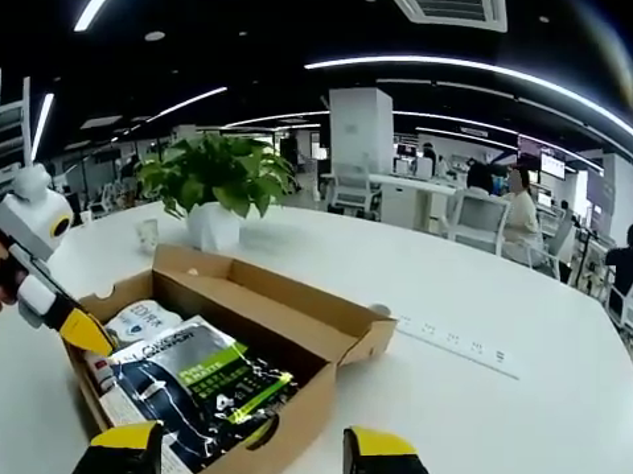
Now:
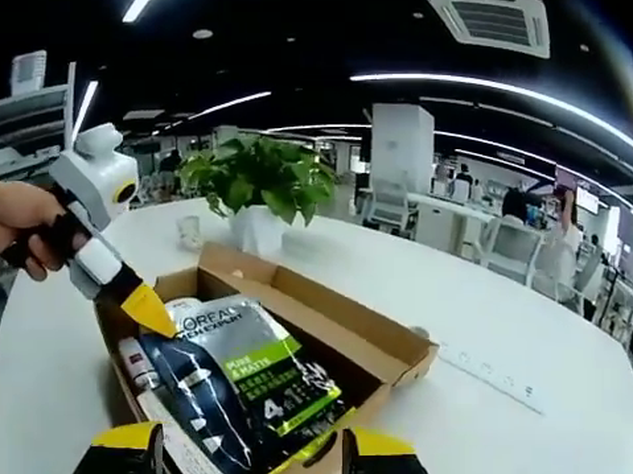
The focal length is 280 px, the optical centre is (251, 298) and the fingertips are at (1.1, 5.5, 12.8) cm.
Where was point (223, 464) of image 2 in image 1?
[180, 454]
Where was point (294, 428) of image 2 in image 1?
[245, 414]
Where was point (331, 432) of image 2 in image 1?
[280, 412]
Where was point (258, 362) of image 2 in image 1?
[210, 367]
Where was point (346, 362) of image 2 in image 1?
[293, 346]
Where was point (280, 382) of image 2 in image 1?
[231, 379]
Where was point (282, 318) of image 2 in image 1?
[234, 313]
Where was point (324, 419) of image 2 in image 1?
[277, 401]
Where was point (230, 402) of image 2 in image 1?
[184, 403]
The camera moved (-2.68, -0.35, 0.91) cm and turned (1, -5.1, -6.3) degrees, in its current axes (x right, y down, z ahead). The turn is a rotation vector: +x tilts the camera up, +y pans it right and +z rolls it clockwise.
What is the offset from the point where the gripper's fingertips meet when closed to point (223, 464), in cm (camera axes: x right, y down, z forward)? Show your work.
Same point in image 1: (180, 454)
Lens distortion: too large to triangulate
Depth by eye ≈ 15.3 cm
Right of the camera ≈ -1.7 cm
Down from the camera ≈ 10.4 cm
From the fingertips = (right, down, depth) - fingertips = (-1.7, 10.4, 15.3) - (1.1, 5.5, 12.8) = (-2.8, 4.9, 2.5) cm
Is that point where the fingertips would close? no
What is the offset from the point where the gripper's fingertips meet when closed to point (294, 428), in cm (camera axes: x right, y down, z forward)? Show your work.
Same point in image 1: (245, 414)
Lens distortion: too large to triangulate
Depth by eye ≈ 17.9 cm
Right of the camera ≈ 3.0 cm
Down from the camera ≈ 9.1 cm
From the fingertips = (right, down, depth) - fingertips = (3.0, 9.1, 17.9) - (1.1, 5.5, 12.8) = (1.9, 3.6, 5.1) cm
Is that point where the fingertips would close? no
